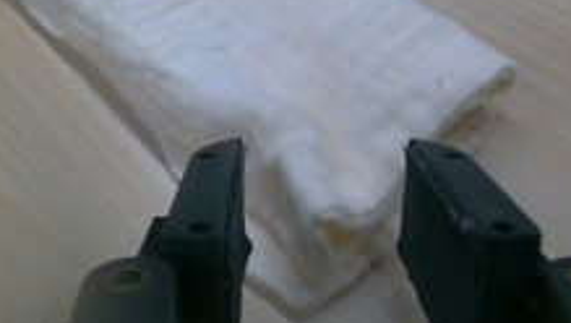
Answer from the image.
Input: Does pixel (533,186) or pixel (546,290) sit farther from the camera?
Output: pixel (533,186)
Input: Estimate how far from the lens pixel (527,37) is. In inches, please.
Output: 6.0
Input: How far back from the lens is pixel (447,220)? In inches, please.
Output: 3.1
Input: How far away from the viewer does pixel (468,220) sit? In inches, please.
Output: 2.9
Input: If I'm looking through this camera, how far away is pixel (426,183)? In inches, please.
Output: 3.4
